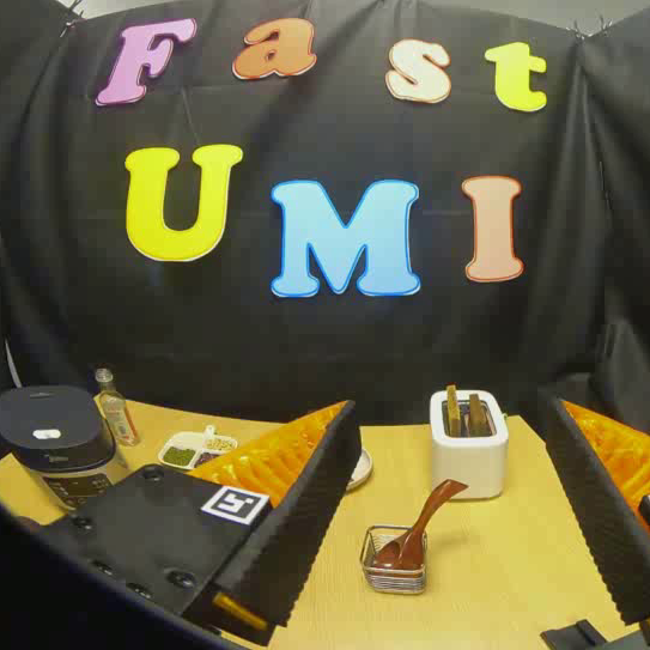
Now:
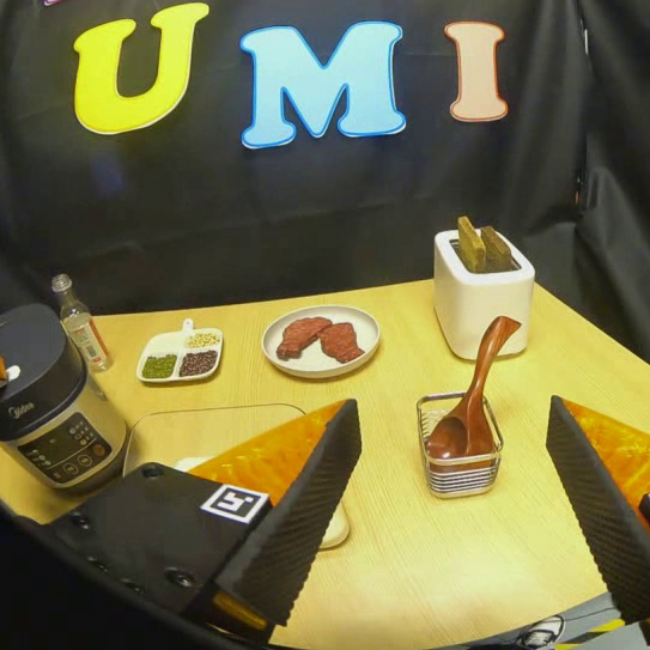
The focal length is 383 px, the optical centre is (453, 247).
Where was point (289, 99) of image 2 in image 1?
[313, 255]
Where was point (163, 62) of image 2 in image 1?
[203, 201]
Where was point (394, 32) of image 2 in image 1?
[411, 193]
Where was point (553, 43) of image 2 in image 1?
[572, 188]
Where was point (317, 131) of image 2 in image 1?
[338, 287]
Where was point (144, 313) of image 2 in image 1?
[172, 409]
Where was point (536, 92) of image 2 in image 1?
[554, 243]
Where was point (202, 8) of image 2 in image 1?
[237, 153]
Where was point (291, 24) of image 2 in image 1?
[316, 178]
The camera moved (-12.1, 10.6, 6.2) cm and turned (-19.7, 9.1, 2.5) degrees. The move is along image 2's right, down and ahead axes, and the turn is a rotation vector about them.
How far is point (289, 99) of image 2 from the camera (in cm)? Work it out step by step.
In image 1: (313, 255)
Lens distortion: too large to triangulate
Depth by eye ≈ 72.0 cm
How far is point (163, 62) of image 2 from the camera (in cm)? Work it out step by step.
In image 1: (203, 201)
Lens distortion: too large to triangulate
Depth by eye ≈ 53.5 cm
